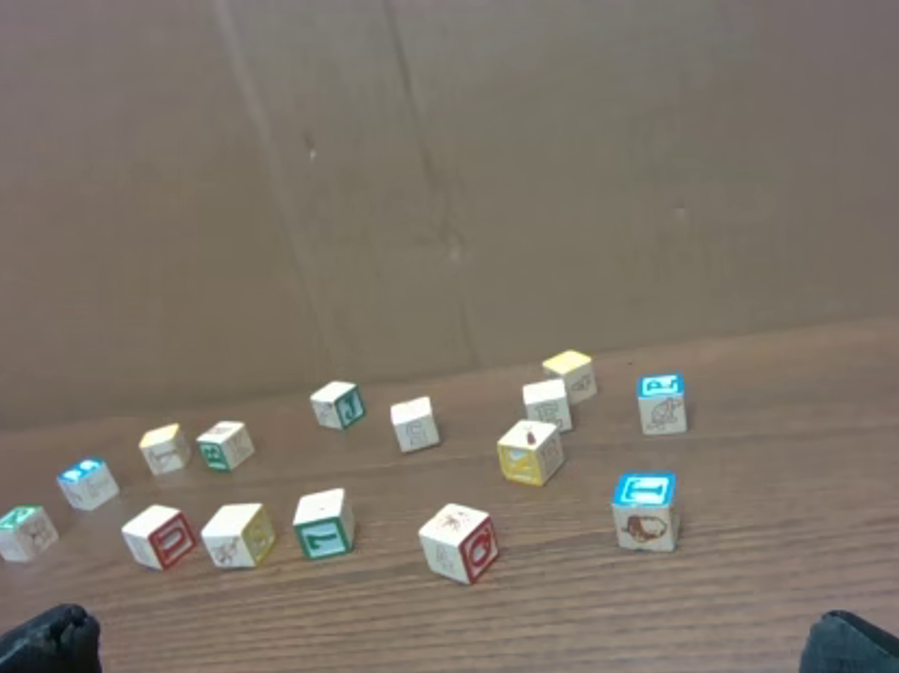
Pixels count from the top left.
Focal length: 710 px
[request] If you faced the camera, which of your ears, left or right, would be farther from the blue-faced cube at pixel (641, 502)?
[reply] right
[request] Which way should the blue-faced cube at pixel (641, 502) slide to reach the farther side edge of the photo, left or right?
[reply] left
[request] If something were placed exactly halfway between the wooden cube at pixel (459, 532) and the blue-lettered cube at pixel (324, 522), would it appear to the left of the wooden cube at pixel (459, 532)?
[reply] yes
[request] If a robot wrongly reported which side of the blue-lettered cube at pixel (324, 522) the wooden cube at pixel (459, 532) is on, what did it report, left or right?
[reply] left
